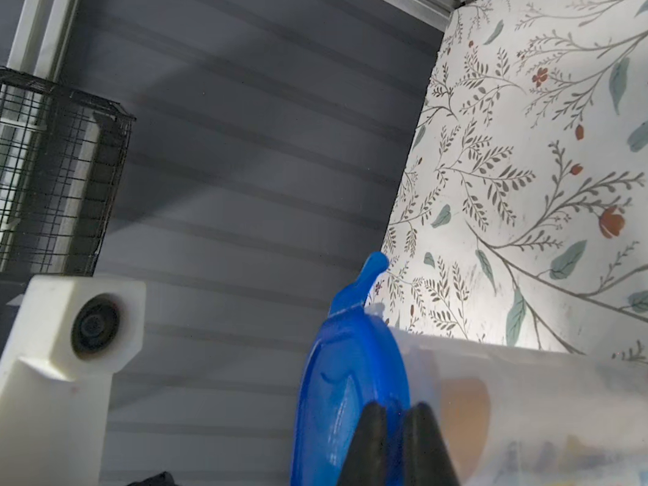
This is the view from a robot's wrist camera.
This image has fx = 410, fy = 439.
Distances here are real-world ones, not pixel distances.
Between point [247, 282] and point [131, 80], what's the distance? Point [247, 282] and point [131, 80] sit about 240 mm from each other.
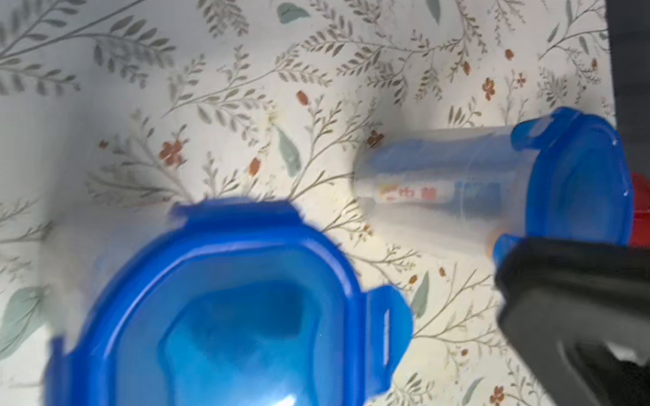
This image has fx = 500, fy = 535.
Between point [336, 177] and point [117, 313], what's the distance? Point [336, 177] and point [117, 313] sit about 219 mm from each other.
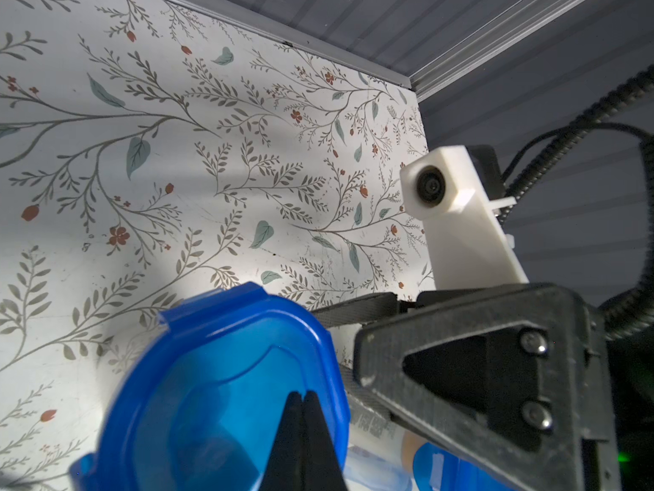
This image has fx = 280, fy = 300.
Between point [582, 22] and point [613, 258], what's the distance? Point [582, 22] and point [613, 258] sit about 315 mm from each other.
